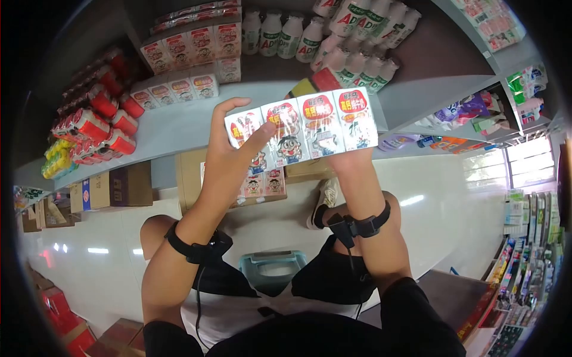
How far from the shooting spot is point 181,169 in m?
0.442

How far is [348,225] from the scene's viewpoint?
0.311 metres

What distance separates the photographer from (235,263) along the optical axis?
835mm

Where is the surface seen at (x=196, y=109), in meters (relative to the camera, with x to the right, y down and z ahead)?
(-0.220, -0.175, 0.347)

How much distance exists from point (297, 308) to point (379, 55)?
2.065 feet

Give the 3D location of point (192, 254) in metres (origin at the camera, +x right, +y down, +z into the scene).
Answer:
(-0.151, 0.102, 0.231)

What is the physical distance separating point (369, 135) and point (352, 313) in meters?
0.437

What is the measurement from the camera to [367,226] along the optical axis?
29.1 centimetres

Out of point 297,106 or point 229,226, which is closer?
point 297,106

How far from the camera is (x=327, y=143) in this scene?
0.782 feet

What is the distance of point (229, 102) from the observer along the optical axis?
0.217 m

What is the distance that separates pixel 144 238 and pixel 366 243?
1.446 ft

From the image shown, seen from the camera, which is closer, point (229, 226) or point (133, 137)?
point (133, 137)

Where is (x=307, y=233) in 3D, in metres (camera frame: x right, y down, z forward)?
(0.072, 0.247, 0.945)

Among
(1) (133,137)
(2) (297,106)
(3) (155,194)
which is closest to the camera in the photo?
(2) (297,106)

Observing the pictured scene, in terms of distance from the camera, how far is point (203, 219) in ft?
0.714

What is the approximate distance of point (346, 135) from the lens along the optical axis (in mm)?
233

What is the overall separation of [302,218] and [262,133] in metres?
0.730

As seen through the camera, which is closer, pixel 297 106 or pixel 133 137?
pixel 297 106

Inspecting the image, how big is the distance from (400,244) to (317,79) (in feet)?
1.089

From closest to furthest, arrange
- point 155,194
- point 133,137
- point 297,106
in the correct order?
1. point 297,106
2. point 133,137
3. point 155,194

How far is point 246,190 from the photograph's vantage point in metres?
0.401

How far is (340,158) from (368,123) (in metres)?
0.071
